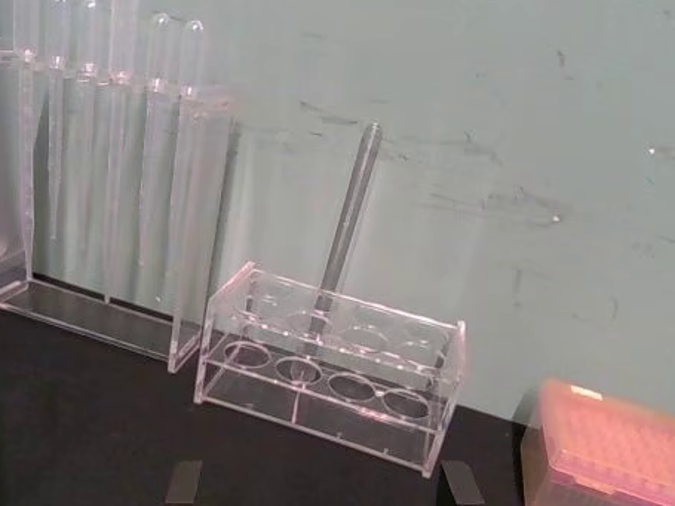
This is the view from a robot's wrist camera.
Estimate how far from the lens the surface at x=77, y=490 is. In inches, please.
11.0 in
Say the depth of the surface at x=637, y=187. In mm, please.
367 mm
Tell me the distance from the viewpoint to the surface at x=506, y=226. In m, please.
0.391 m
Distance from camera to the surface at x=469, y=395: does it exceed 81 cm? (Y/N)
N
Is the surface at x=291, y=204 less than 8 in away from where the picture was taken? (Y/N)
N
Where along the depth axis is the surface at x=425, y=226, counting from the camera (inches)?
15.9 in
